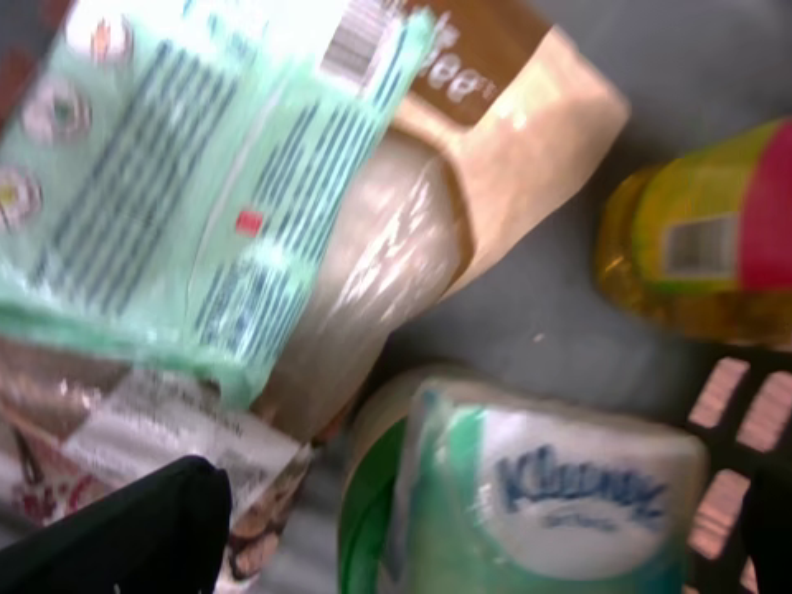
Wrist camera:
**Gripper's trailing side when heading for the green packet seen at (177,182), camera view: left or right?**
right

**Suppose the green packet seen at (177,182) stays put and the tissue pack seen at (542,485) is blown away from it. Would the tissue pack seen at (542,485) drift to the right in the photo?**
yes

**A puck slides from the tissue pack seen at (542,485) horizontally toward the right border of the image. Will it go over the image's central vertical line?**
no

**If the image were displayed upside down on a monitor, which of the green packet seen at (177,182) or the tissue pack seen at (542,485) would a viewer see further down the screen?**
the green packet

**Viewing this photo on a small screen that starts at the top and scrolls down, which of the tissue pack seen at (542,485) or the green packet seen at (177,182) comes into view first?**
the green packet

